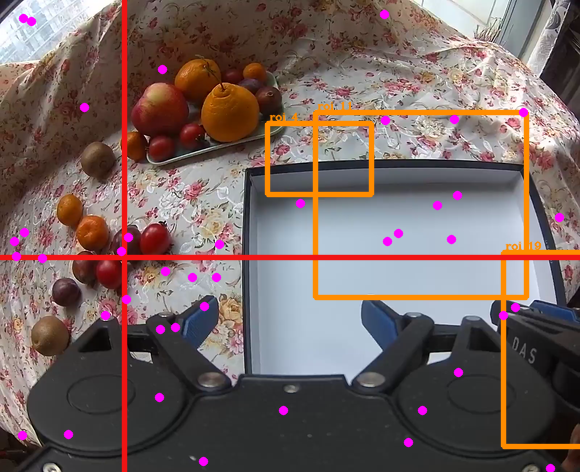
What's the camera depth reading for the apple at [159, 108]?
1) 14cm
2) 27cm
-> 2
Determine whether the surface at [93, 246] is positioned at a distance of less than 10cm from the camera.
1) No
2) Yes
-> 1
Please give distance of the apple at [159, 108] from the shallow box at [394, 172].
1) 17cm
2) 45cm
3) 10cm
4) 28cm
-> 4
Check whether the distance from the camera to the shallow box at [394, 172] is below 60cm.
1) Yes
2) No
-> 1
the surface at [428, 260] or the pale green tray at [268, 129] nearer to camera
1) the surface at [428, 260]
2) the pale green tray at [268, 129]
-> 1
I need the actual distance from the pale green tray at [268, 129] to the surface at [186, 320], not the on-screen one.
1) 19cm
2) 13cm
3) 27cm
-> 3
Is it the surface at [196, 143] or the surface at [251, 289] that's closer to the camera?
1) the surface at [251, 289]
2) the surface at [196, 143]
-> 1
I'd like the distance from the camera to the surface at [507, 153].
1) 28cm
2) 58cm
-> 1
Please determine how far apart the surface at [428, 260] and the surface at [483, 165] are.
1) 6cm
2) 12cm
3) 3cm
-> 2
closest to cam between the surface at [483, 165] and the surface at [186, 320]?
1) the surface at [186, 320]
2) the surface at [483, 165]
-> 1
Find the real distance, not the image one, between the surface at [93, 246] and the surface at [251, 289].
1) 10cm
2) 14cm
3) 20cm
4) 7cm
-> 3
